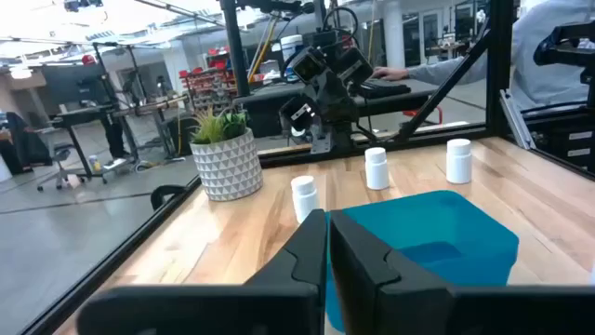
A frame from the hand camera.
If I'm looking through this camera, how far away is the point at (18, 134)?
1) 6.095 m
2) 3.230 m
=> 2
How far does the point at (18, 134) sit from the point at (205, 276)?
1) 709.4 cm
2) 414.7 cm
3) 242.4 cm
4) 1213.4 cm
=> 2
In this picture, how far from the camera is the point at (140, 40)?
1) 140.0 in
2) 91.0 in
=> 1
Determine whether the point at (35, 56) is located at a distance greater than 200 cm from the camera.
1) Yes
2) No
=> 1
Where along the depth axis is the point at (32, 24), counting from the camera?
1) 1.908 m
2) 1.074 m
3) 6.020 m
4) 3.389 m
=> 4
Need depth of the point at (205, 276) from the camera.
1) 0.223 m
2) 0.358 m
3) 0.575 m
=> 2
